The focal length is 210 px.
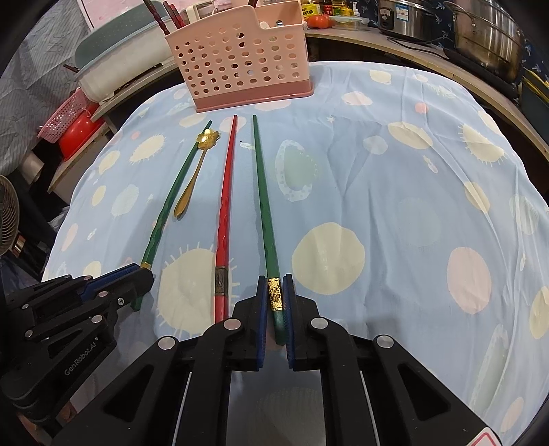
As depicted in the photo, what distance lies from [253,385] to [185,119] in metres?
0.340

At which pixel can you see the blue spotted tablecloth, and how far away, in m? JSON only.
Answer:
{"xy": [411, 205], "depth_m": 0.135}

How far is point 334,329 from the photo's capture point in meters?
0.071

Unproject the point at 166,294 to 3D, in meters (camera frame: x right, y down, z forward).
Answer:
(-0.080, 0.046, 0.136)

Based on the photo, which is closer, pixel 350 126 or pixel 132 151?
pixel 350 126

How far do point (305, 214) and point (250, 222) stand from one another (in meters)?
0.040

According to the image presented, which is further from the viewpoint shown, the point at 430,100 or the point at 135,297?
the point at 430,100

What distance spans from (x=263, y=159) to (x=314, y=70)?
0.735 ft

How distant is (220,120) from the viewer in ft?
0.802

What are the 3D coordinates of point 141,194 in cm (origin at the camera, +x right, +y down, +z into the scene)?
(-15.2, -4.2, 20.3)

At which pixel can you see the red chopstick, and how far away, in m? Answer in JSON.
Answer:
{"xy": [225, 205], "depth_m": 0.163}

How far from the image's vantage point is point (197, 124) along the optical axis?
256mm

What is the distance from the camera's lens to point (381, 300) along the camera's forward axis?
10.9 cm

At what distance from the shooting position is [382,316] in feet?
0.342

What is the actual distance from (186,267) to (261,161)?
0.363 ft

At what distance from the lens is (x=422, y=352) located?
8.6cm

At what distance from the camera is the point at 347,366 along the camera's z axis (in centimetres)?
5.3

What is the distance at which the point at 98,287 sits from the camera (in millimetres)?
100

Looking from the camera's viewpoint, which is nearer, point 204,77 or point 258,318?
point 258,318
